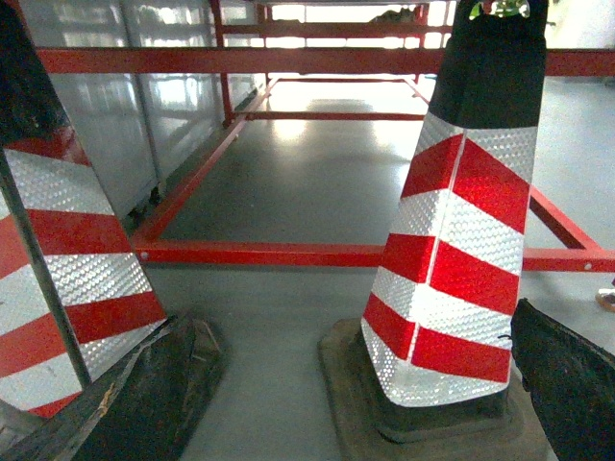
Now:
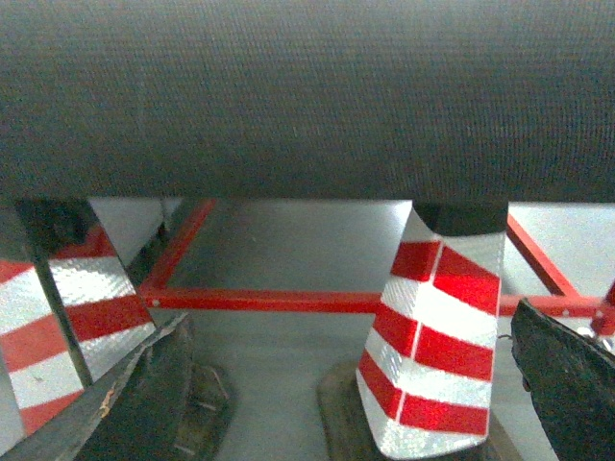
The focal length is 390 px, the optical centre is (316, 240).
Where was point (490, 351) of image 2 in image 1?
[516, 278]
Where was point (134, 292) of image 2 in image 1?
[111, 211]
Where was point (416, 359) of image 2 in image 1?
[432, 284]
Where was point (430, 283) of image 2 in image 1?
[449, 190]
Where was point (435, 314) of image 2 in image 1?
[455, 228]
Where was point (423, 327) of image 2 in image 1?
[440, 243]
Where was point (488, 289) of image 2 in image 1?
[517, 198]
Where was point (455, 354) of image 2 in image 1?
[476, 279]
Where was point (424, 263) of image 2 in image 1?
[443, 164]
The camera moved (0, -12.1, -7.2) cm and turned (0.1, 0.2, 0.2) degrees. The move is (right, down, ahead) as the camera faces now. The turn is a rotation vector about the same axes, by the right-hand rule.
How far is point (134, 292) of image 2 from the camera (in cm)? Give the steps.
In image 1: (111, 211)
Lens distortion: small
With the camera's turn undone = (111, 211) rotated by (-0.1, -0.2, -0.2) degrees = (109, 212)
Parallax in y = 212 - 292 = -80 px
Pixels from centre = 212 - 240 = -28 px
Depth = (focal length · move down - pixels from centre · move ahead) / parallax = (390 · (-12.1) - (-28) · (-7.2)) / (-80) = (-4719 - 201.6) / (-80) = -4920.6 / (-80) = 61.5 cm
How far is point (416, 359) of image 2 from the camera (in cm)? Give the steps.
In image 1: (432, 284)
Lens distortion: small
With the camera's turn undone = (432, 284) rotated by (-0.1, -0.2, -0.2) degrees = (431, 284)
Parallax in y = 284 - 359 = -75 px
Pixels from centre = 284 - 240 = 44 px
Depth = (focal length · move down - pixels from centre · move ahead) / parallax = (390 · (-12.1) - 44 · (-7.2)) / (-75) = (-4719 - (-316.8)) / (-75) = -4402.2 / (-75) = 58.7 cm
